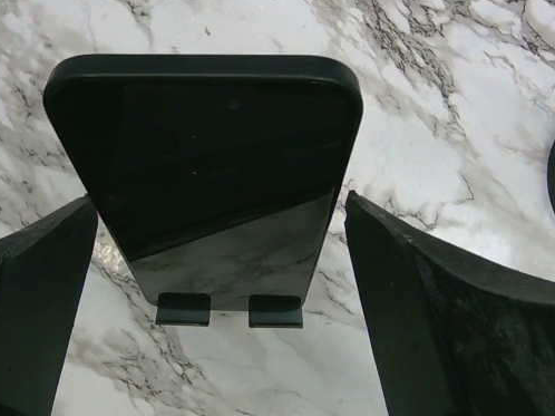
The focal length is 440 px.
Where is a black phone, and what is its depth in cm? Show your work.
Position in the image: (210, 158)
Edge pixels: (83, 181), (340, 183)
Span in the image = sqrt((340 - 83)**2 + (183 - 181)**2) = 257 px
Physical span ~ 7.2 cm
Depth = focal length * physical span / span in the image = 440 * 7.2 / 257 = 12.3 cm
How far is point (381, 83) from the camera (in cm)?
25.9
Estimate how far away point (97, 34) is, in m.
0.267
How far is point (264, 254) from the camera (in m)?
0.162
